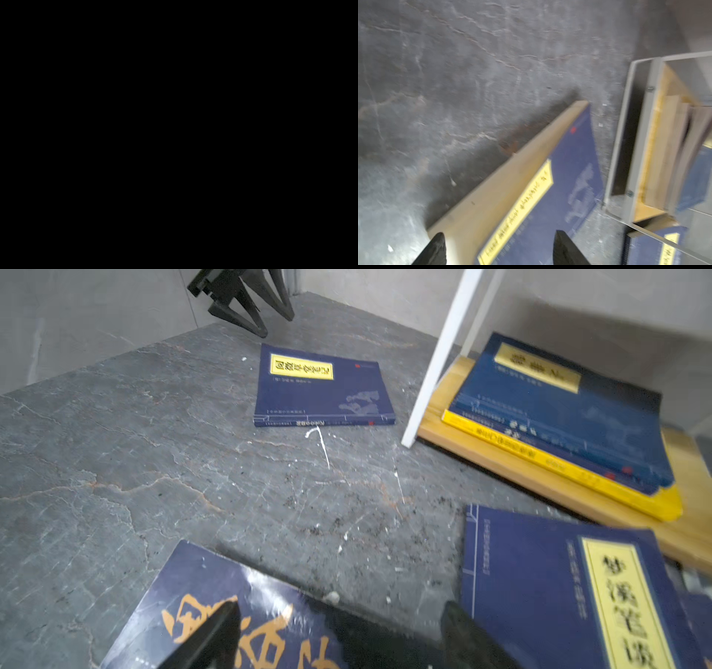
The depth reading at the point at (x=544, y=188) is 18.0 cm.
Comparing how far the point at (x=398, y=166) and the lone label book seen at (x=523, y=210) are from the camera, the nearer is the point at (x=398, y=166).
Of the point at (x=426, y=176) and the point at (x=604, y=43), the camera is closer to the point at (x=426, y=176).
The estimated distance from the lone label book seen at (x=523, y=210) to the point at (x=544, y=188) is 3.0 cm.
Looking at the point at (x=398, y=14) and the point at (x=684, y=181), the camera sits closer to the point at (x=398, y=14).
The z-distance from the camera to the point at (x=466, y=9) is 12.6 cm.
